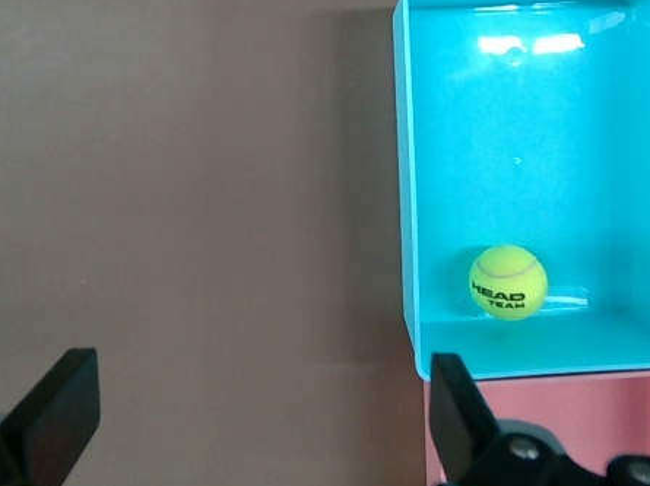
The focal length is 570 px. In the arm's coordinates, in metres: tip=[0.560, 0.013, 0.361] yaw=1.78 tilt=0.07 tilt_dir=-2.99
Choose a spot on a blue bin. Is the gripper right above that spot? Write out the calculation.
Blue bin: at (406, 174)
Where the gripper would land: (289, 205)
Offset right in the picture ~ 0.097 m
Offset up in the picture ~ 0.033 m
Picture right, in the arm's axes = (cos(yaw), sin(yaw)) = (cos(1.78), sin(1.78)) = (-0.208, 0.978)
Picture up, in the arm's axes = (-sin(yaw), cos(yaw)) = (-0.978, -0.208)
Move = offset right * picture right + offset up * picture up = 0.097 * (-0.208, 0.978) + 0.033 * (-0.978, -0.208) = (-0.052, 0.088) m
New position = tip + move = (0.560, 0.013) + (-0.052, 0.088) = (0.508, 0.101) m
Length of the move = sqrt((-0.052)**2 + 0.088**2) = 0.102 m
Lined up (within 0.02 m)? 0.102 >= 0.02, so no
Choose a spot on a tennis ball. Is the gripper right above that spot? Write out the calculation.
Tennis ball: at (507, 283)
Where the gripper would land: (289, 205)
Offset right in the picture ~ 0.187 m
Offset up in the picture ~ -0.064 m
Picture right, in the arm's axes = (cos(yaw), sin(yaw)) = (cos(1.78), sin(1.78)) = (-0.208, 0.978)
Picture up, in the arm's axes = (-sin(yaw), cos(yaw)) = (-0.978, -0.208)
Move = offset right * picture right + offset up * picture up = 0.187 * (-0.208, 0.978) + (-0.064) * (-0.978, -0.208) = (0.024, 0.196) m
New position = tip + move = (0.560, 0.013) + (0.024, 0.196) = (0.584, 0.209) m
Length of the move = sqrt(0.024**2 + 0.196**2) = 0.197 m
Lined up (within 0.02 m)? 0.197 >= 0.02, so no
